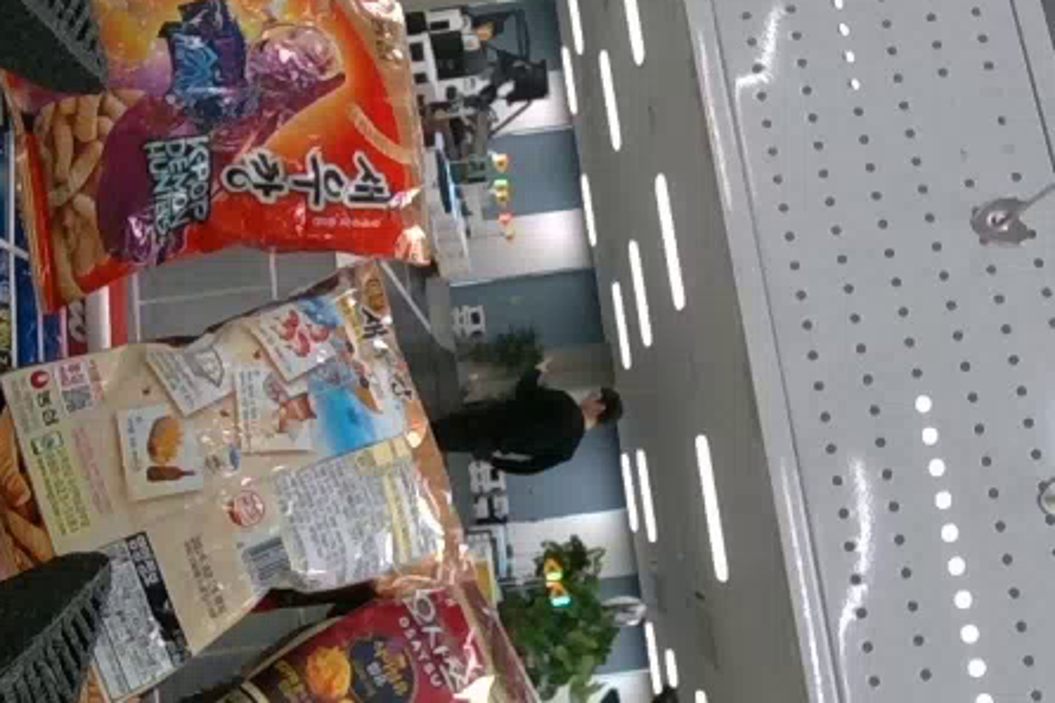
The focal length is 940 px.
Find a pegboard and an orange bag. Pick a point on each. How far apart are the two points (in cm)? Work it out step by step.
Pegboard: pixel (942, 351), depth ≈ 47.2 cm
Orange bag: pixel (242, 126), depth ≈ 45.6 cm
Gap in the image plane ≈ 36.9 cm
Depth gap = 47.2 - 45.6 = 1.6 cm
Total distance = sqrt(gap in the image plane^2 + depth gap^2) = sqrt(36.9^2 + 1.6^2) = 36.9 cm
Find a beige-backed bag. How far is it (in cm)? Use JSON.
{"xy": [232, 453], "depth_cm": 40.5}
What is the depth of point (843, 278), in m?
0.483
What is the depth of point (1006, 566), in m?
0.451
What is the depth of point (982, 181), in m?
0.489
